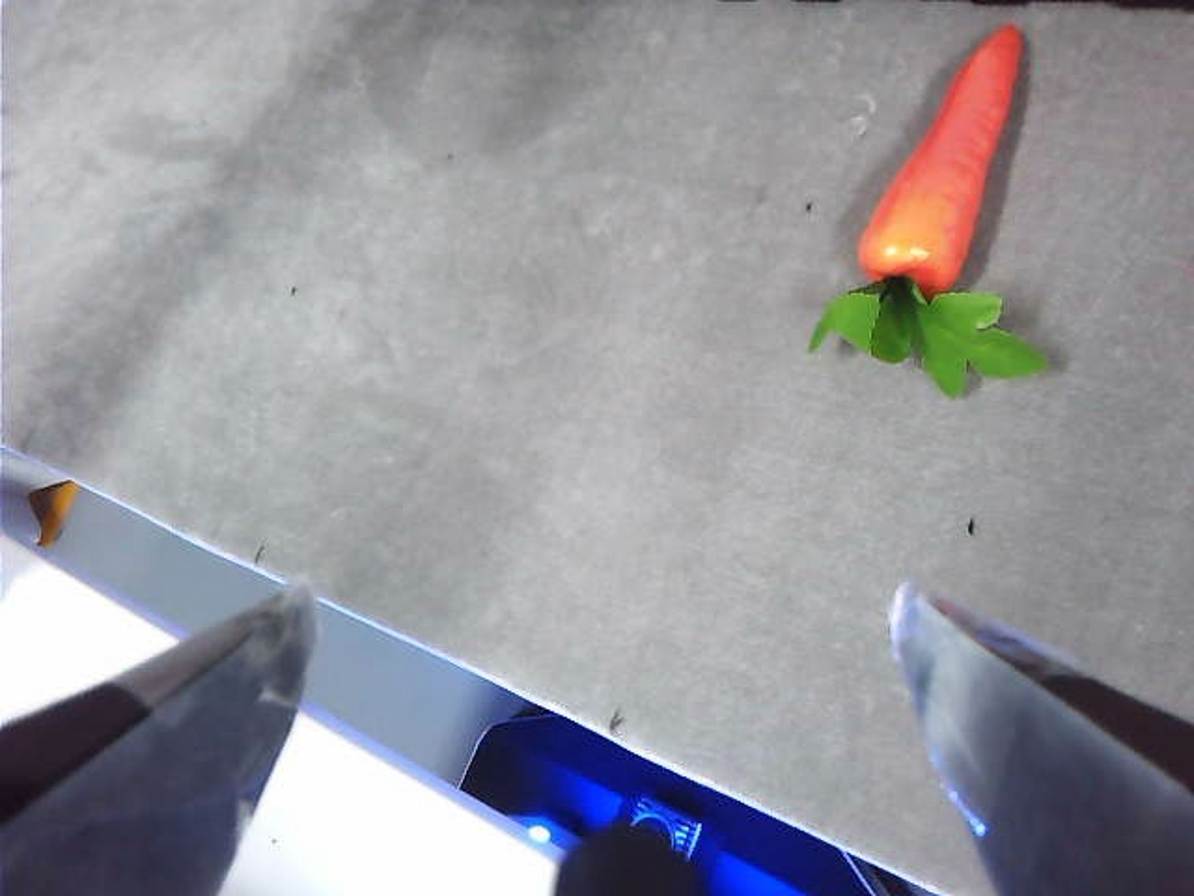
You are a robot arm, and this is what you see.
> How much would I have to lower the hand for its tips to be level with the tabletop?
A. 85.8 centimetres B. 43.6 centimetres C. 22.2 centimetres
C
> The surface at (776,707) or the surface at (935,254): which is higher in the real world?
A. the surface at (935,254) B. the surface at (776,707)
A
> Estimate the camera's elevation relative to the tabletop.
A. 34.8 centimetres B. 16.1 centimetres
A
